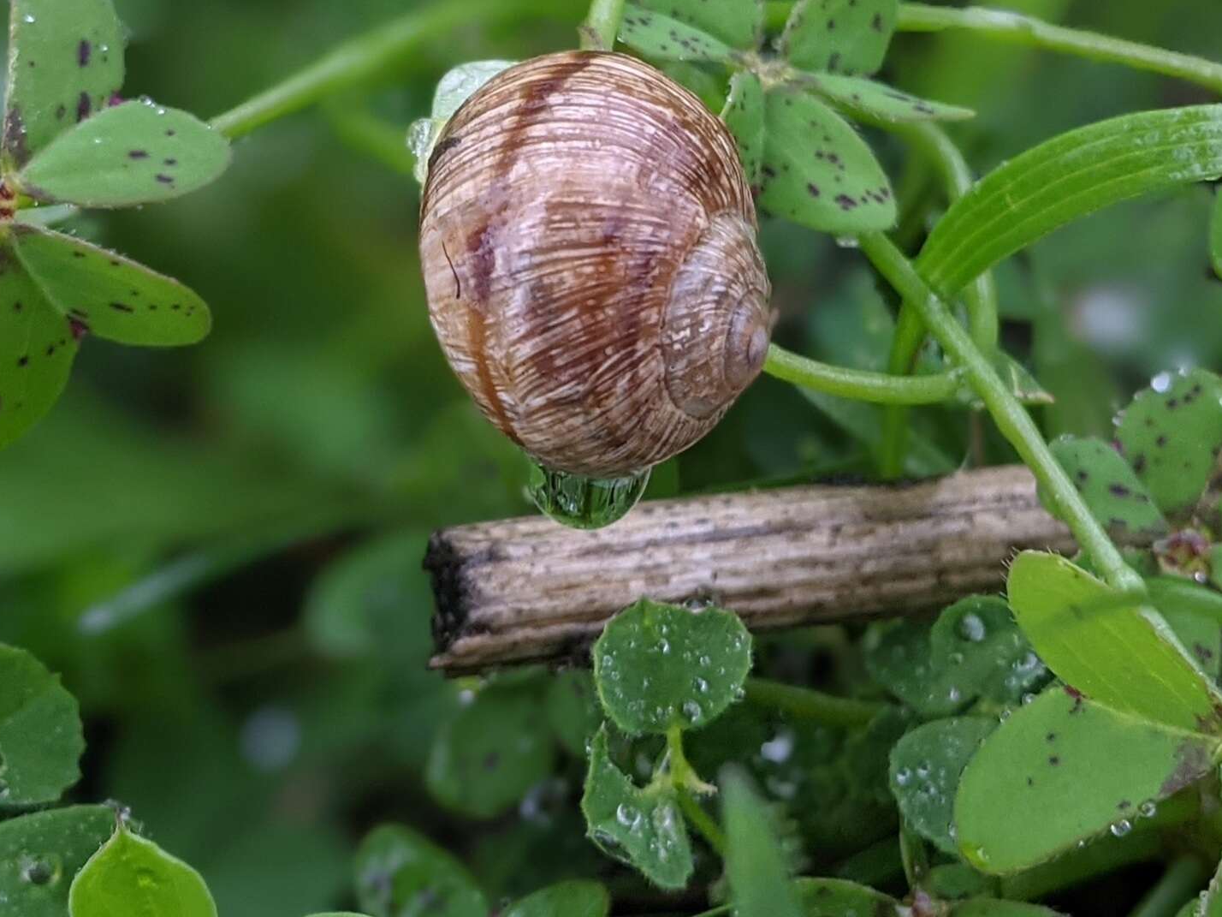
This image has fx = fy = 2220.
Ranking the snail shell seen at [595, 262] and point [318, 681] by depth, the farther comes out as point [318, 681].
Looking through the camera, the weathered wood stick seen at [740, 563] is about 11 cm away.
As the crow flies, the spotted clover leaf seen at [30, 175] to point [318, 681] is 6 cm.
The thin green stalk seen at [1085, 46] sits 12 cm from the camera.
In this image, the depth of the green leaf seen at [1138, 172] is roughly 11 cm.
